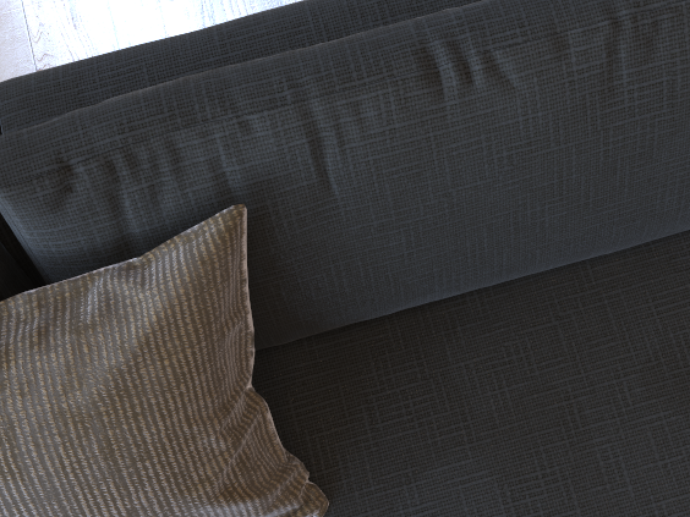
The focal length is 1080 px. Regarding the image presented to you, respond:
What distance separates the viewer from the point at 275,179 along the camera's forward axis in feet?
3.43

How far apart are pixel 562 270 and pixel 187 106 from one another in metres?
0.50

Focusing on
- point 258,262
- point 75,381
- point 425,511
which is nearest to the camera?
point 75,381

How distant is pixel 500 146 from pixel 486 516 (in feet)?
1.34

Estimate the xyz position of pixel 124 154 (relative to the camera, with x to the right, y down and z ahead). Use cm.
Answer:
(-20, -9, 101)

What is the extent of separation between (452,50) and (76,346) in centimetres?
44

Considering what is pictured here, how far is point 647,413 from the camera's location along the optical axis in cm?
119

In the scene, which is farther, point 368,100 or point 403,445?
point 403,445

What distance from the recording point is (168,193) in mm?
1038

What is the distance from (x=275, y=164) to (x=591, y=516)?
0.51 m

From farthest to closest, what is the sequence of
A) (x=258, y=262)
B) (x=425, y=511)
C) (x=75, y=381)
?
(x=425, y=511) > (x=258, y=262) > (x=75, y=381)

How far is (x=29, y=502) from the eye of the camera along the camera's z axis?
103 cm

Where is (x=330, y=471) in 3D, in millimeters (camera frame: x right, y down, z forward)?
(-16, 239, 1207)

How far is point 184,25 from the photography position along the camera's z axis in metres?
1.85

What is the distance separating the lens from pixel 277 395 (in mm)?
1250

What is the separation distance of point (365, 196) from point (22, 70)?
98 centimetres

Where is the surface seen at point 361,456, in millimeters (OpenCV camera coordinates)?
(19, 223, 1209)

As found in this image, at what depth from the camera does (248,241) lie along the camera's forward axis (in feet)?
3.54

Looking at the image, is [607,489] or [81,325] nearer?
[81,325]

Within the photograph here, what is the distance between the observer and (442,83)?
3.37 ft

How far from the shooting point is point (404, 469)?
47.2 inches

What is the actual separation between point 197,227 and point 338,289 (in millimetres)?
197

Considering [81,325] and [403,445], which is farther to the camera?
[403,445]
